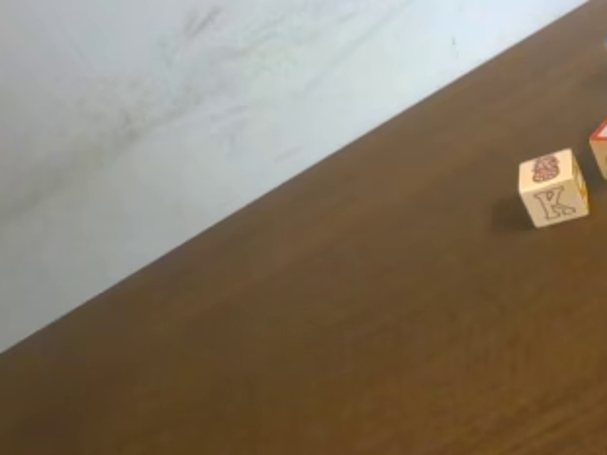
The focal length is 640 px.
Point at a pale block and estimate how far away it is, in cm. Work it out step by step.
Pixel: (549, 178)
Edges: (542, 156), (563, 221)
Size in the image = sqrt((563 - 542)^2 + (221 - 156)^2) = 68 px
Physical size ≈ 4.0 cm
Distance = focal length * physical size / size in the image = 640 * 4.0 / 68 = 37.6 cm
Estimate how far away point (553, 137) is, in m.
0.442
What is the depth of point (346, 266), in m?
0.460
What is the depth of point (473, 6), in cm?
57.1
